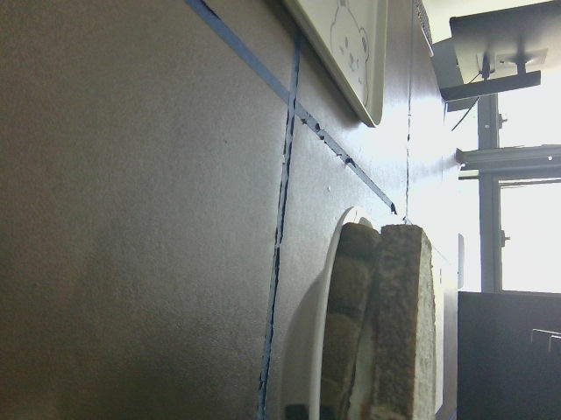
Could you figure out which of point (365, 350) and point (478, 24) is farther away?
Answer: Point (478, 24), it's more distant.
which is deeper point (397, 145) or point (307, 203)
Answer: Point (397, 145), by depth.
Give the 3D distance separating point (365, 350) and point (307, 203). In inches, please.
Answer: Approximately 6.4 inches.
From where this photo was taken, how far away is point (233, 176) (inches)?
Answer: 8.8 inches from the camera.
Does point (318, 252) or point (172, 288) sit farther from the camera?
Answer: That's point (318, 252).
